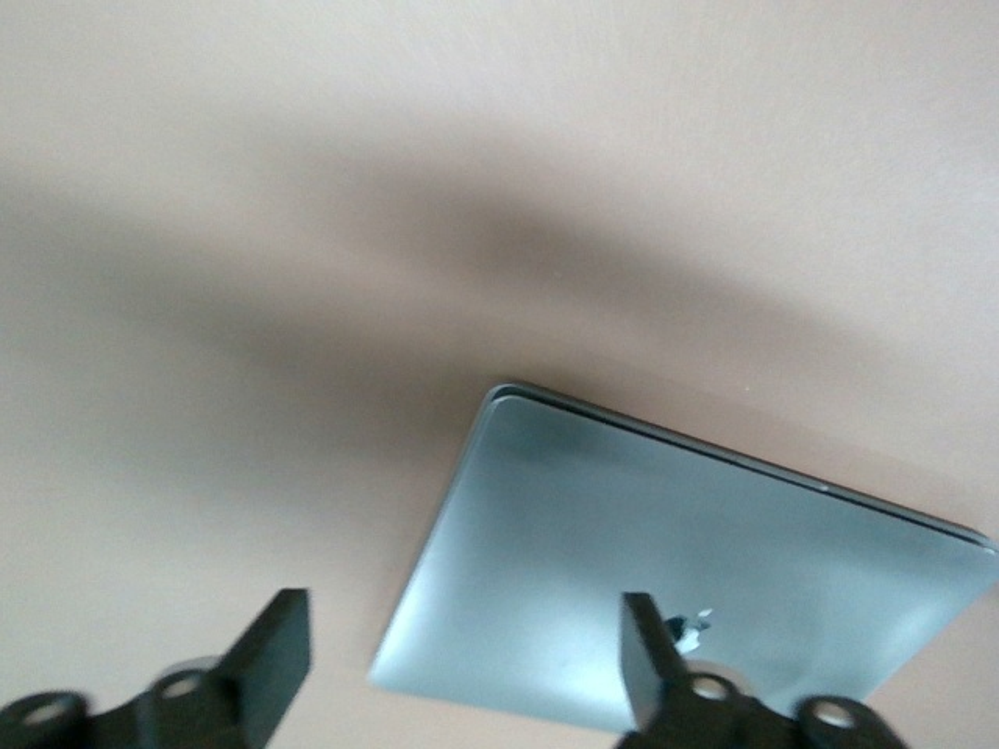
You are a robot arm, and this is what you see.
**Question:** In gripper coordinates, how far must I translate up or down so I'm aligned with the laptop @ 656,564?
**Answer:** Down 0.048 meters.

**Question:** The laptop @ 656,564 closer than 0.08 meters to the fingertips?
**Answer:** No.

